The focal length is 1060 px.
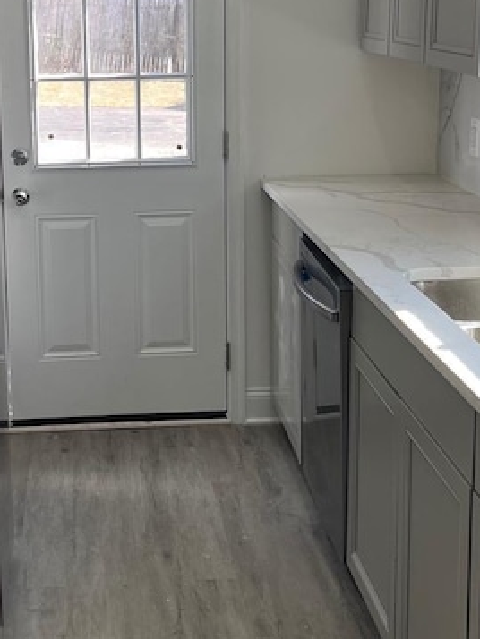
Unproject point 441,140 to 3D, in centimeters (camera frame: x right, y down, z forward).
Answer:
(73, -65, 386)

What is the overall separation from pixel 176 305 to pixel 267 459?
0.64 metres

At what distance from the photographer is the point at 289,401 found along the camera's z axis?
3705mm

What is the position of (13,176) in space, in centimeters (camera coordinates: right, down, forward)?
(-80, -51, 366)

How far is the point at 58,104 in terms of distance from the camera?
3.61m

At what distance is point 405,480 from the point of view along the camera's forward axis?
235cm

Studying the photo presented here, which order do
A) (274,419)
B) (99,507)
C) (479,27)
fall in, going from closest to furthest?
1. (479,27)
2. (99,507)
3. (274,419)

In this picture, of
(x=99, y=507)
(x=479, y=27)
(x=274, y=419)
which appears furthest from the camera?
(x=274, y=419)

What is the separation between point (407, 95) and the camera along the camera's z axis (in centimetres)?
384

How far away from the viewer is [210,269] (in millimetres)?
3890

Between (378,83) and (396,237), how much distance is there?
3.40 ft

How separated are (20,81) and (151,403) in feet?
4.23

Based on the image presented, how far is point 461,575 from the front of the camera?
204 centimetres

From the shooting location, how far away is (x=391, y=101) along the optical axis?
384 cm

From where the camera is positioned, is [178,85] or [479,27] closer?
[479,27]

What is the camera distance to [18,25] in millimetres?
3505

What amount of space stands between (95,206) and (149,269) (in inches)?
12.0

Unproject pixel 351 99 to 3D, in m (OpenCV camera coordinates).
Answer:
(0.41, -0.80, 3.81)

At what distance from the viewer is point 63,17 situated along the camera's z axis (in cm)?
353

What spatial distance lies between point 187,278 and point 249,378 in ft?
1.50

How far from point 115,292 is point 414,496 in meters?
1.80

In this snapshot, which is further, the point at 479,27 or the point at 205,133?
the point at 205,133

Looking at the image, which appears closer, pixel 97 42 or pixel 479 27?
pixel 479 27
